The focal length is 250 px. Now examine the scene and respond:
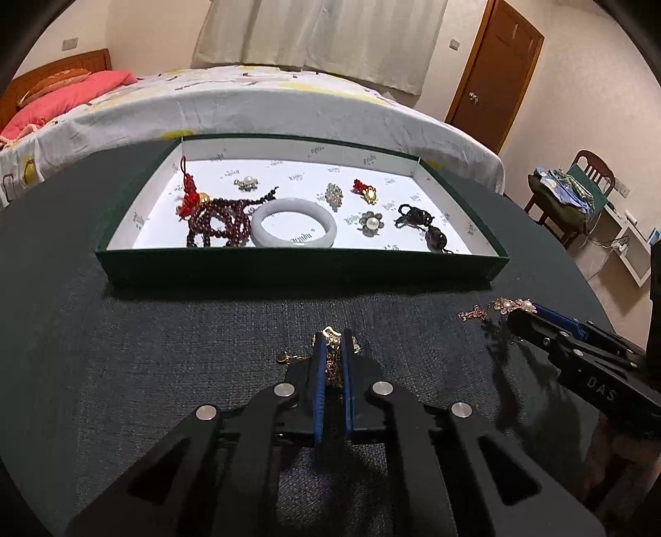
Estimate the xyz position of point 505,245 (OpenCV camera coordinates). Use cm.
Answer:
(24.6, -4.6, 30.1)

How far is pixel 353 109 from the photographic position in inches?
16.95

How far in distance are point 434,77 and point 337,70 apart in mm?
810

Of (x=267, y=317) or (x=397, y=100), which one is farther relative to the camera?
(x=397, y=100)

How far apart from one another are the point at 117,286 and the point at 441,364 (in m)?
0.225

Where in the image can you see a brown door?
(491, 74)

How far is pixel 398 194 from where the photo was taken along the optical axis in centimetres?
29.4

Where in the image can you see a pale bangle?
(294,222)

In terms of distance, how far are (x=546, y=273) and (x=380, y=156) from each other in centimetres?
30.8

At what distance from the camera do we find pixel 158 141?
351mm

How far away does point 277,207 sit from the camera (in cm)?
21.1

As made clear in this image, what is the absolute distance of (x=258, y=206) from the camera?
0.200 metres

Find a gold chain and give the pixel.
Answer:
(331,363)

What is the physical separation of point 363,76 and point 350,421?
1.946 m

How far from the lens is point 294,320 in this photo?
0.486 feet

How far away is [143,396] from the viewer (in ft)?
0.306

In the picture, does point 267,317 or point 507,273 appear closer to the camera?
point 267,317

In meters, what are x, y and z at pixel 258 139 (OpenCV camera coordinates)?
(-0.091, -0.167, 0.264)

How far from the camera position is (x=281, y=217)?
21.1 centimetres

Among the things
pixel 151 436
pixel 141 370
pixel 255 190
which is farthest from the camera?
pixel 255 190
